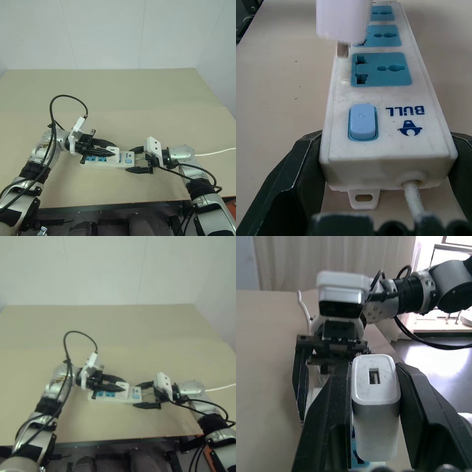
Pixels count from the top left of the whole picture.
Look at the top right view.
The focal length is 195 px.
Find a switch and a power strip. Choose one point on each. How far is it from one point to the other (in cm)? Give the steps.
Switch: at (361, 121), depth ≈ 7.9 cm
Power strip: at (383, 106), depth ≈ 8.8 cm
Offset across the image ≈ 1.1 cm
Depth offset = 8.8 − 7.9 = 0.9 cm
Total distance = √(offset across the image² + depth offset²) = √(1.1² + 0.9²) = 1.4 cm
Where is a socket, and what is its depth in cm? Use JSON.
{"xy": [382, 69], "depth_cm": 10.9}
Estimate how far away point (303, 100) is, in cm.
14.3
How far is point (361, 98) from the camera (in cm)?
9.1
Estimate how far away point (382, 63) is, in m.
0.107
